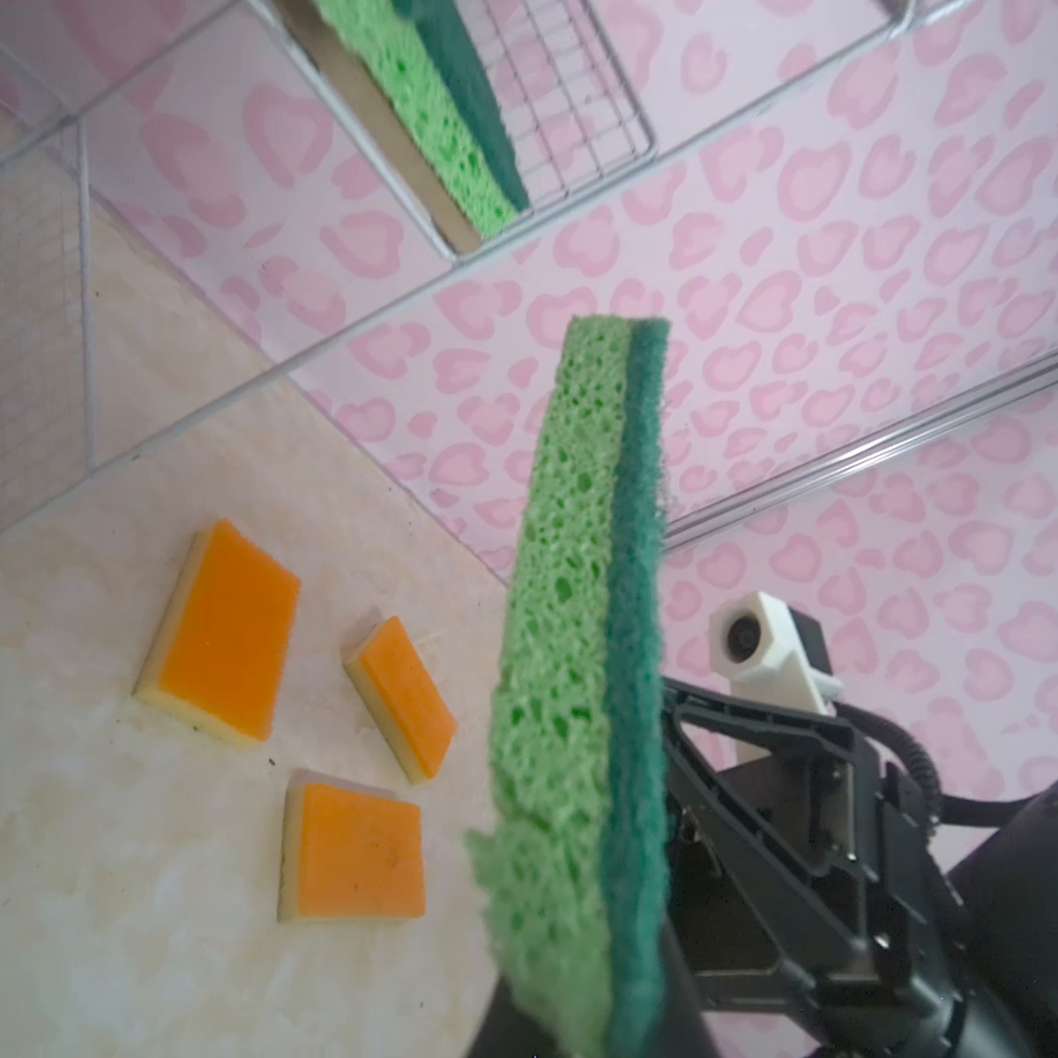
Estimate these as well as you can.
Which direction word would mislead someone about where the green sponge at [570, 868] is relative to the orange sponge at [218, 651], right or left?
left
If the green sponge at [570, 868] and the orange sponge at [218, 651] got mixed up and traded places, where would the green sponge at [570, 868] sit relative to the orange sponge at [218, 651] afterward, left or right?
left
